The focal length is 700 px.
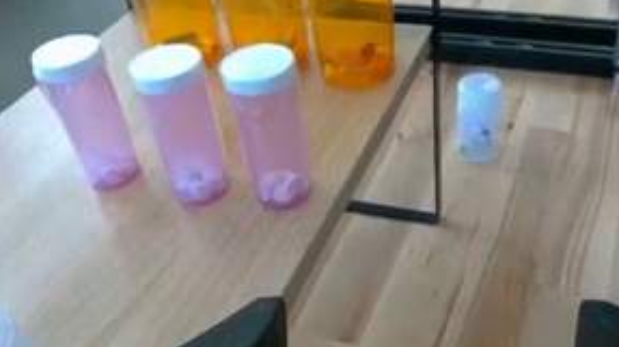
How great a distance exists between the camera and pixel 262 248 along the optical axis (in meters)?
0.268

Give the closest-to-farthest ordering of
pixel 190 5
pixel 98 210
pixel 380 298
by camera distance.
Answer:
pixel 98 210
pixel 190 5
pixel 380 298

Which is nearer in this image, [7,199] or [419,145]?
[7,199]

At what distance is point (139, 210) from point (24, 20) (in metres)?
3.075

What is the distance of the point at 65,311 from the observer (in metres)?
0.257

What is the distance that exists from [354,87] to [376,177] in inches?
7.28

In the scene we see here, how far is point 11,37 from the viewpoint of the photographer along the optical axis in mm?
2968

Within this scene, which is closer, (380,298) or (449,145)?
(380,298)

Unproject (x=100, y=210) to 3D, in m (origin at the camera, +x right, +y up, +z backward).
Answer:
(-0.086, -0.016, -0.301)

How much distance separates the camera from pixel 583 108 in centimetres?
56.1

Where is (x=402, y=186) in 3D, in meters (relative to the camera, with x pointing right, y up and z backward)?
(0.070, -0.010, -0.516)

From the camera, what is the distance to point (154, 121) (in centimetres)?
27.8

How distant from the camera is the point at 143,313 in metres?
0.251

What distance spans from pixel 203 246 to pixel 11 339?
85 millimetres

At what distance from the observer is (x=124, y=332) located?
9.62 inches

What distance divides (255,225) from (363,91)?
10.5 centimetres

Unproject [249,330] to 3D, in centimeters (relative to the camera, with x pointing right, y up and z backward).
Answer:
(-0.8, -2.0, -9.1)

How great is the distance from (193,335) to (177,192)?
7.7cm

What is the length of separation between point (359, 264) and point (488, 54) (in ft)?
0.901

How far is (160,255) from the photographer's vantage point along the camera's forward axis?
273 mm

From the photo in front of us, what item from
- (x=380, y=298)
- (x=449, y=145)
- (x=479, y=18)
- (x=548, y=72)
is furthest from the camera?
(x=479, y=18)

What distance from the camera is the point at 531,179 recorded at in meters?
0.500

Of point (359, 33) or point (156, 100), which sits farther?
point (359, 33)
